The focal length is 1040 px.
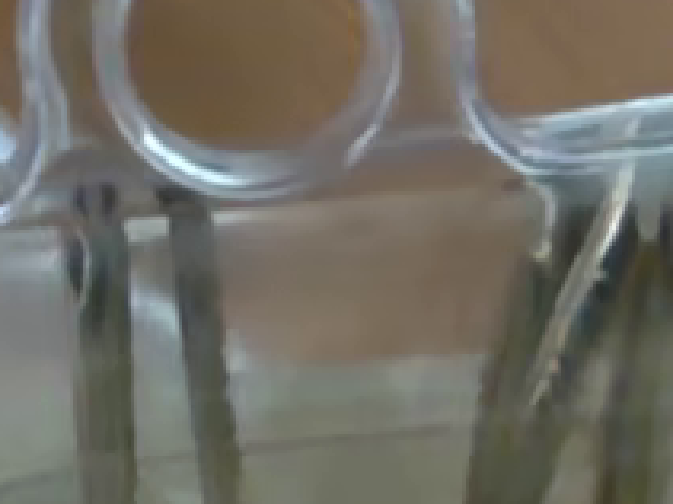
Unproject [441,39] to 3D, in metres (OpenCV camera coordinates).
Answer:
(0.038, -0.078, 0.382)

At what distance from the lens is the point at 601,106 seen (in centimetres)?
39.5

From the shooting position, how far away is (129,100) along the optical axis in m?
0.364

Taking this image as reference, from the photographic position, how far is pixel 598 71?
15.57 inches

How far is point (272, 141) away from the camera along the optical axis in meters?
0.373

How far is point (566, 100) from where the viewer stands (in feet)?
1.290

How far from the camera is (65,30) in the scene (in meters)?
0.360

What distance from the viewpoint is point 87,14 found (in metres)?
0.362

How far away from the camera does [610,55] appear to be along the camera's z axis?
396 mm

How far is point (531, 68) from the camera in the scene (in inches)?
15.39
